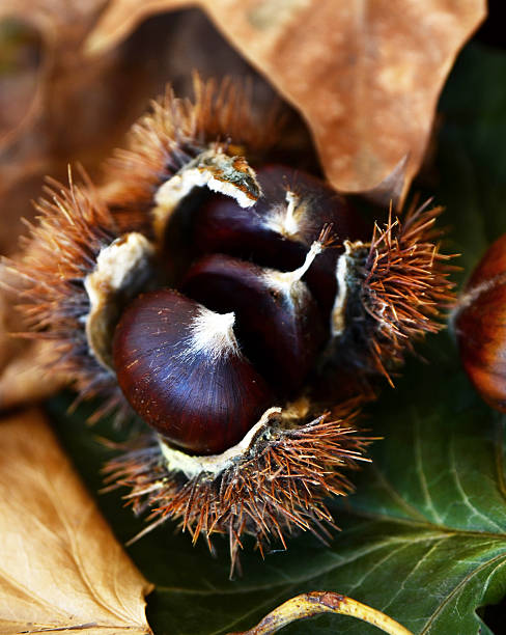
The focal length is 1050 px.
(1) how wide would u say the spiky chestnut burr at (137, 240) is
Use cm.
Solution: About 7.8 cm.
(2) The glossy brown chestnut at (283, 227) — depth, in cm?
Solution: Its depth is about 18.5 cm.
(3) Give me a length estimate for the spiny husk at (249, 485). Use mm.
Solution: Looks like 42 mm.
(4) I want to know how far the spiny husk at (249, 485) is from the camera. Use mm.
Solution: Somewhere near 180 mm.
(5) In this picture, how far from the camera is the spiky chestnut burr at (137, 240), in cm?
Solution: The spiky chestnut burr at (137, 240) sits about 19.9 cm away.
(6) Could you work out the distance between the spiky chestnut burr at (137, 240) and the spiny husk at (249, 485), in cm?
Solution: 5.2 cm or so.
